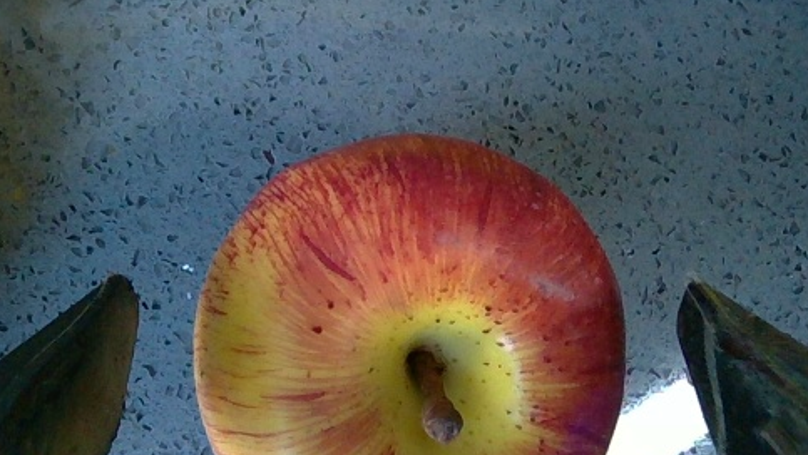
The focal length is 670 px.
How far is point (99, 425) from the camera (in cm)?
8.7
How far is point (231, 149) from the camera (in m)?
0.161
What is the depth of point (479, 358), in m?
0.102
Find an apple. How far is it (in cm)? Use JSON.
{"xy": [410, 338], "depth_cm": 10.0}
